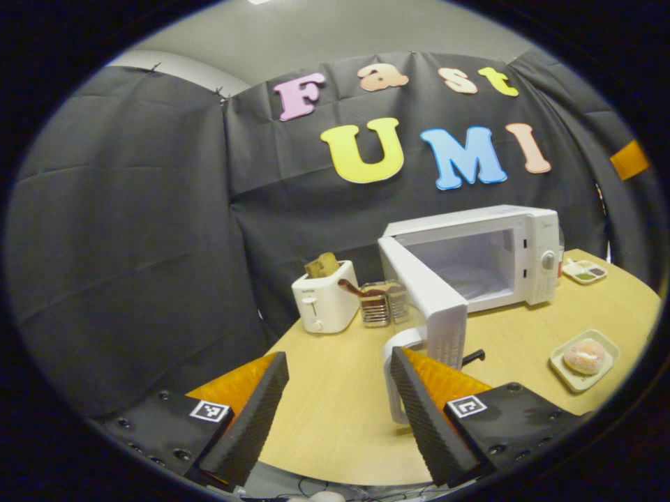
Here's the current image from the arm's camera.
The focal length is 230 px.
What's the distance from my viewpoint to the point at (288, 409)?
30.6 cm
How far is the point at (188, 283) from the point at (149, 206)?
36.0 cm
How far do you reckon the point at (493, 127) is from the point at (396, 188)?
66.4 cm
